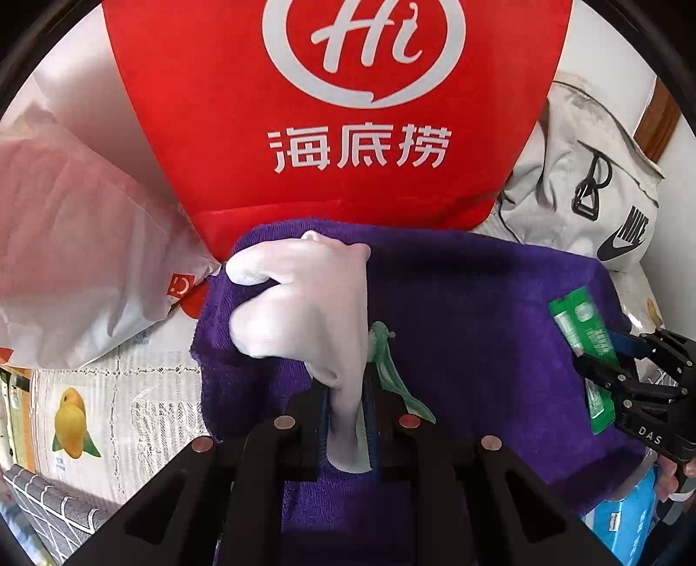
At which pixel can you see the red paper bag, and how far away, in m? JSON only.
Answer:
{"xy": [331, 113], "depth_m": 0.101}

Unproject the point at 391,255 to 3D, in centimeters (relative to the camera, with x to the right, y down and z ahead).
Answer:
(3.1, -3.0, 16.9)

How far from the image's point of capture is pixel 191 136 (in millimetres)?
97

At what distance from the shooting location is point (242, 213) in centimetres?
15.2

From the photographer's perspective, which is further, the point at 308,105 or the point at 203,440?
the point at 308,105

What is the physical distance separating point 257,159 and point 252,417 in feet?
0.437

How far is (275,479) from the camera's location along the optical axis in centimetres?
5.2

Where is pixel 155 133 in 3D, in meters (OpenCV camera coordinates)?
(-0.094, -0.084, 0.088)

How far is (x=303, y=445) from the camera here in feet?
0.225

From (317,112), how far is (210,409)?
5.64 inches

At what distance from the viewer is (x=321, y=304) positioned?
0.346 ft

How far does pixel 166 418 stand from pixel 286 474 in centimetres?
13.2

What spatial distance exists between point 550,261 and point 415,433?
199mm

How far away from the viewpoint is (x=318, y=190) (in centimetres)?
14.4

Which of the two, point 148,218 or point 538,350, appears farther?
point 538,350

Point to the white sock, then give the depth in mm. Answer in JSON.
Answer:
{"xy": [317, 305], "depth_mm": 104}

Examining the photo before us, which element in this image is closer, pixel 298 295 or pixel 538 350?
pixel 298 295

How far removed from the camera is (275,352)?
0.324ft

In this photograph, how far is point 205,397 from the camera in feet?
0.339
